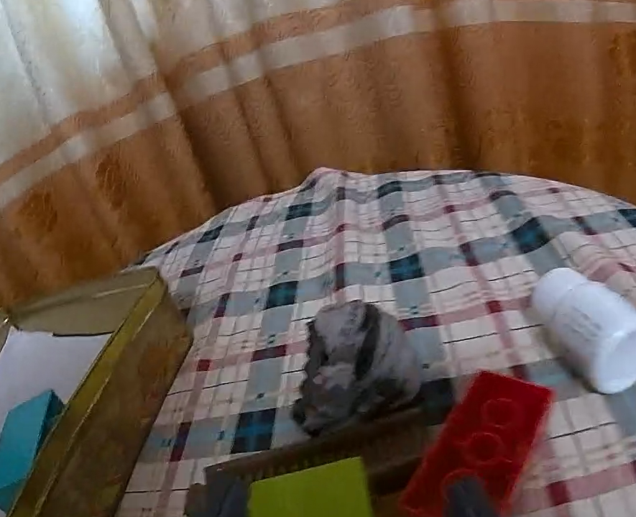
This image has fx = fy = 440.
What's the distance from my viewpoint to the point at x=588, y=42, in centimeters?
It's about 47.1 cm away.
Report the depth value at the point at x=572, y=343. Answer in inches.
Somewhere near 6.0 in.
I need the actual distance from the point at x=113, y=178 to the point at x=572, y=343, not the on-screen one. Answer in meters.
Roughly 0.610 m.
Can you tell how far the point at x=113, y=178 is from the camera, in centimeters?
Estimated at 59.0 cm.
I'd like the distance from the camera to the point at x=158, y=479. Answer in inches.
The point at x=158, y=479 sits about 7.1 in away.
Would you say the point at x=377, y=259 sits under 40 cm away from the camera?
yep
